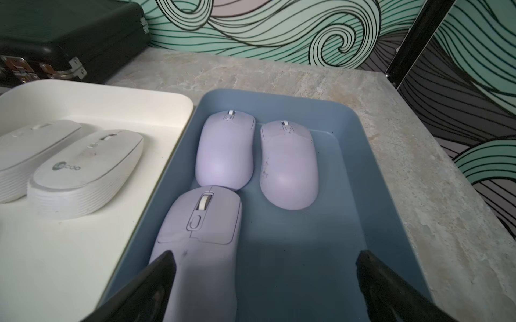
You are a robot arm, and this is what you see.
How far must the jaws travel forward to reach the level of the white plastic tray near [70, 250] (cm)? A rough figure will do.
3 cm.
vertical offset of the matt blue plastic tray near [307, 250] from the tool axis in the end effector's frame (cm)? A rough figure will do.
Down by 5 cm.
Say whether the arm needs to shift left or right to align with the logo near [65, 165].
Left.
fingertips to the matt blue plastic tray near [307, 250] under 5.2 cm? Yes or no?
No.
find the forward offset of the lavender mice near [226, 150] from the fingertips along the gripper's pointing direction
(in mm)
100 mm.
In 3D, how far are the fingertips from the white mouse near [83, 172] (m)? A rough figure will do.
0.16 m.
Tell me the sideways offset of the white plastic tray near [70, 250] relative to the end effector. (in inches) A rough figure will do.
Left by 6 in.
